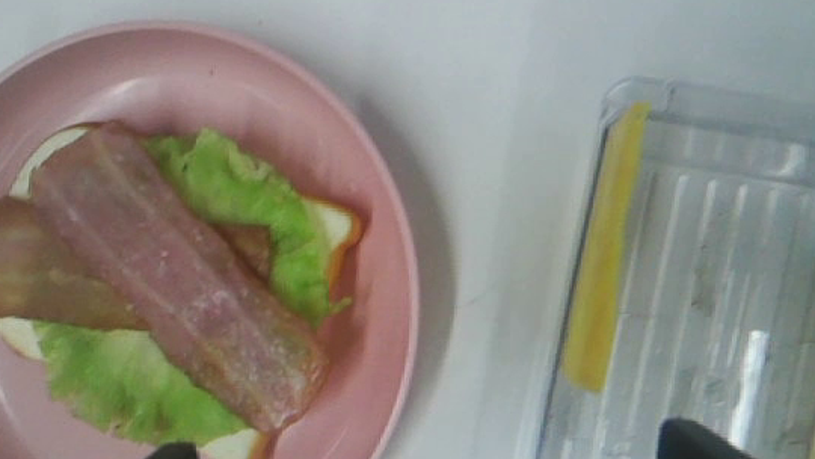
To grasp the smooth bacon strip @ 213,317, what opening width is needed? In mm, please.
~42 mm
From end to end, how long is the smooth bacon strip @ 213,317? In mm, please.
~132 mm
